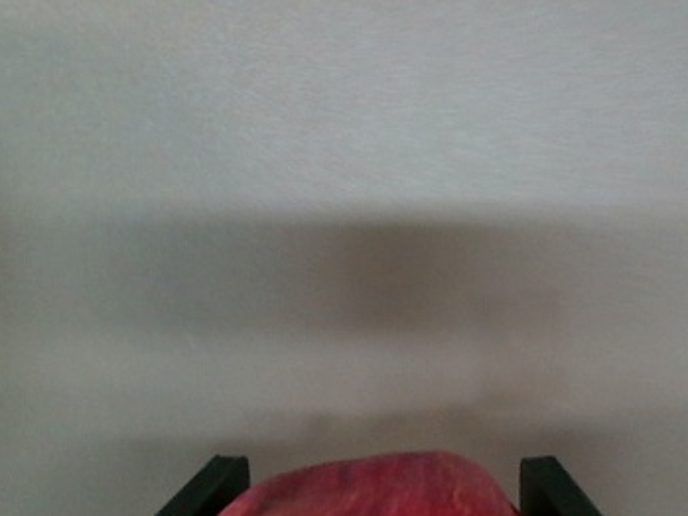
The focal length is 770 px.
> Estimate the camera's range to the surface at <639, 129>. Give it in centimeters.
~18.5 centimeters
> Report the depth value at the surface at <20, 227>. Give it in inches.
~8.2 inches
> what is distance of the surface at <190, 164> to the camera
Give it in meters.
~0.200 meters
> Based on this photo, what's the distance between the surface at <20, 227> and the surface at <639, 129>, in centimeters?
~16.1 centimeters
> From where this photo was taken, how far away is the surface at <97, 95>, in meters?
~0.201 meters
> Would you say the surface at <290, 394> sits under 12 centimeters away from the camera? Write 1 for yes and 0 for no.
0
